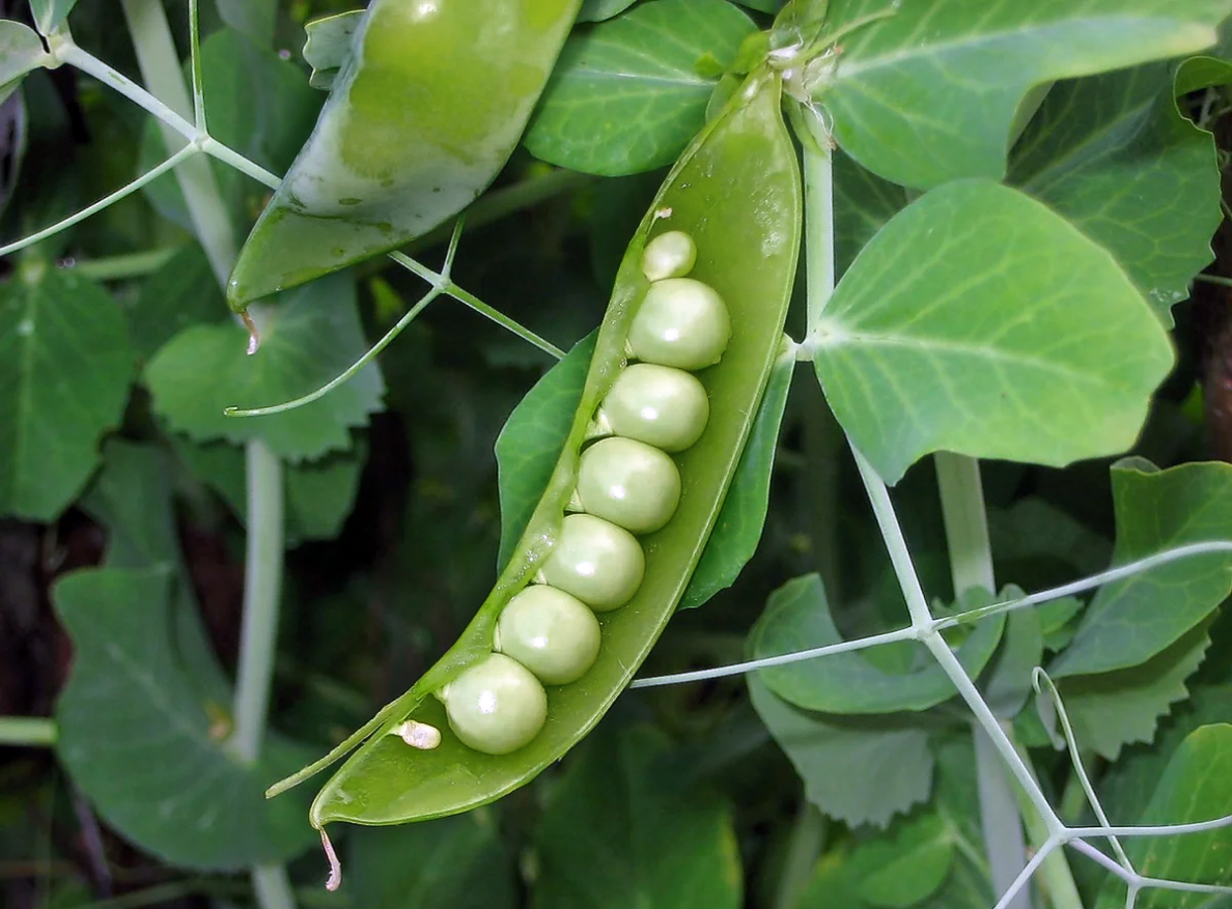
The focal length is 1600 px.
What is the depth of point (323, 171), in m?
0.14
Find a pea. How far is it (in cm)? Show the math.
Location: (655, 406)
Endpoints: (603, 404), (708, 410)
Apparent size = √((708 - 603)² + (410 - 404)²) = 105 px
Physical size ≈ 1.0 cm
Depth = focal length · physical size / apparent size = 1600 · 1.0 / 105 = 15.2 cm
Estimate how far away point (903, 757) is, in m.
0.18
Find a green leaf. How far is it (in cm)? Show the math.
Location: (987, 338)
Endpoints: (814, 325), (1172, 354)
Apparent size = √((1172 - 814)² + (354 - 325)²) = 359 px
Physical size ≈ 3.0 cm
Depth = focal length · physical size / apparent size = 1600 · 3.0 / 359 = 13.4 cm
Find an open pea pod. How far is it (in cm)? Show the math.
Location: (755, 300)
Endpoints: (435, 817), (780, 90)
Apparent size = √((780 - 435)² + (817 - 90)²) = 805 px
Physical size ≈ 7.6 cm
Depth = focal length · physical size / apparent size = 1600 · 7.6 / 805 = 15.1 cm
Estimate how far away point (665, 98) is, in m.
0.15
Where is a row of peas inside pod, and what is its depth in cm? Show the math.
Location: (603, 511)
Endpoints: (492, 751), (692, 237)
Apparent size = √((692 - 492)² + (751 - 237)²) = 552 px
Physical size ≈ 5.2 cm
Depth = focal length · physical size / apparent size = 1600 · 5.2 / 552 = 15.1 cm
